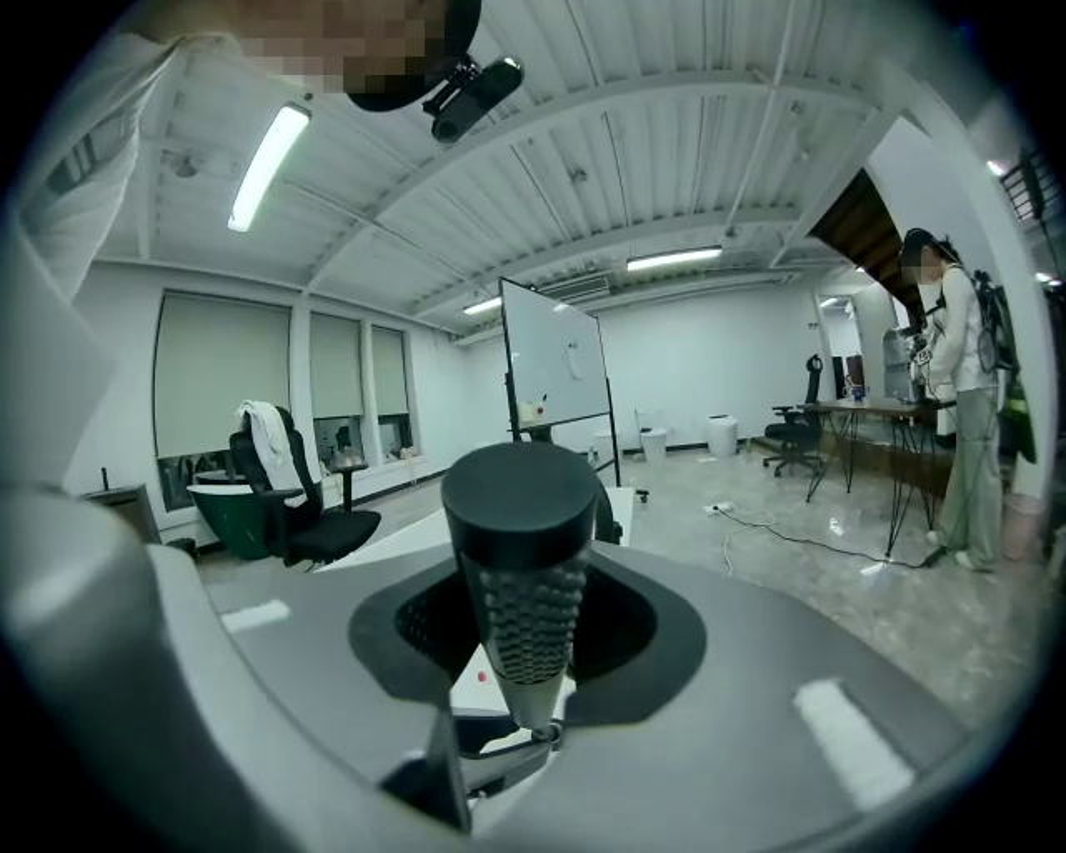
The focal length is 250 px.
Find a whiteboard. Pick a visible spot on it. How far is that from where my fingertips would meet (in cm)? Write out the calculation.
Where the fingertips would meet: pixel (517, 537), depth ≈ 10.7 cm
Whiteboard: pixel (553, 342), depth ≈ 165.0 cm
Ahead = object depth - fingertip depth = 165.0 - 10.7 = 154.3 cm
Right of the fingertips ≈ 14.4 cm
Down from the fingertips ≈ -57.0 cm
Distance = √(ahead² + right² + down²) = √(154.3² + 14.4² + (-57.0)²) = 165.1 cm
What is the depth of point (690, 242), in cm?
256.9
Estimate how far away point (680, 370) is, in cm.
361.5
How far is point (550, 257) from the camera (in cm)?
278.0
